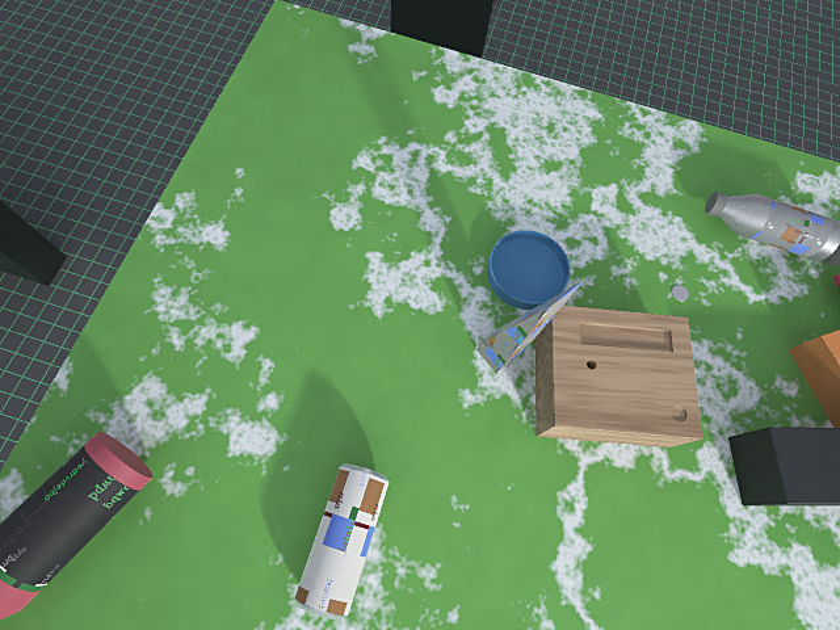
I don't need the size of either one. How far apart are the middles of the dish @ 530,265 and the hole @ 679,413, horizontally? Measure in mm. about 230 millimeters
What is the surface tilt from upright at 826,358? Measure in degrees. about 1 degree
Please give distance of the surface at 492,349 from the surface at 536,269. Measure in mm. about 143 millimeters
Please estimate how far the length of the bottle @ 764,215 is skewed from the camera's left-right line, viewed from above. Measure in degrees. about 19 degrees
